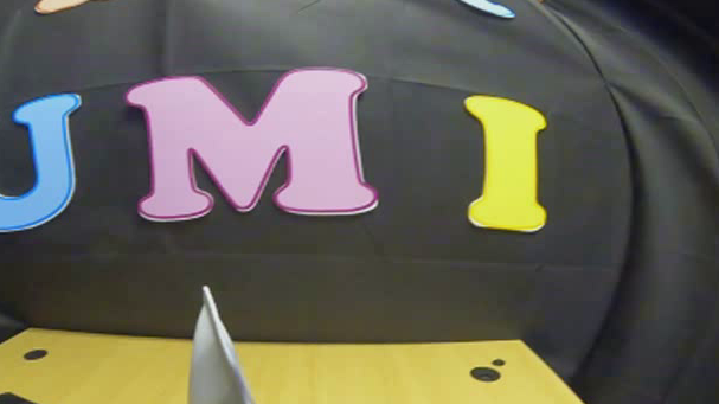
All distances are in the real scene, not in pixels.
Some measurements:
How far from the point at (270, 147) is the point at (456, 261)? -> About 39.4 centimetres.
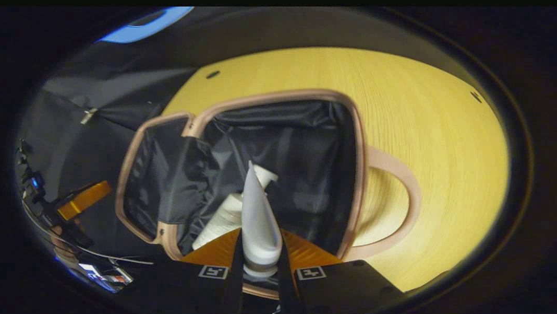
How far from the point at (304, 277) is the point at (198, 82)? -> About 67.1 centimetres.
